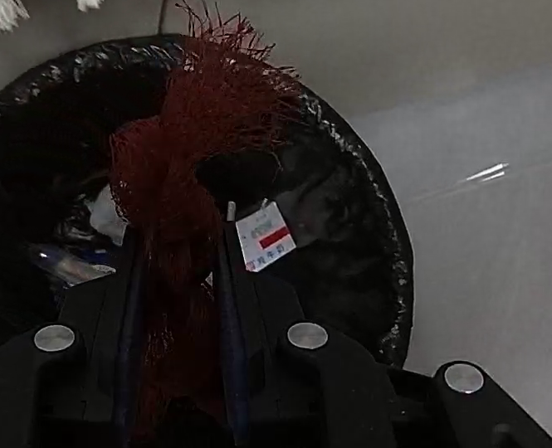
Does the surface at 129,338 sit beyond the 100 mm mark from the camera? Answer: No.
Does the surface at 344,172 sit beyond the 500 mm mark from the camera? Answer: No.
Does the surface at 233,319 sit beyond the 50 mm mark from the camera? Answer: Yes.
